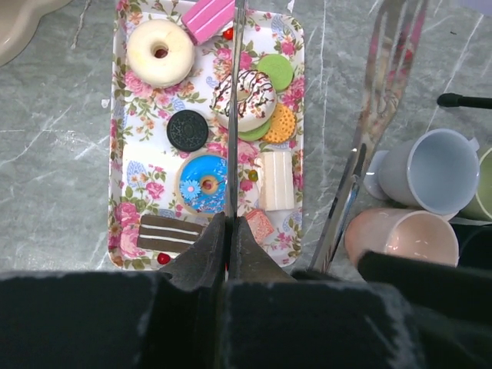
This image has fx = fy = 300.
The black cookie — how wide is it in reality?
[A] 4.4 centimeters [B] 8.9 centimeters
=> A
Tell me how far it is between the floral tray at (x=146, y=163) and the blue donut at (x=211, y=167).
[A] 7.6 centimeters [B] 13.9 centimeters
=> A
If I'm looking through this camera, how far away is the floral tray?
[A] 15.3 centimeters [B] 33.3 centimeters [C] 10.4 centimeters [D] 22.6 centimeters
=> B
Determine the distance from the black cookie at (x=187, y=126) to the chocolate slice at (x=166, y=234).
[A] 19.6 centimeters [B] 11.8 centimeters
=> B
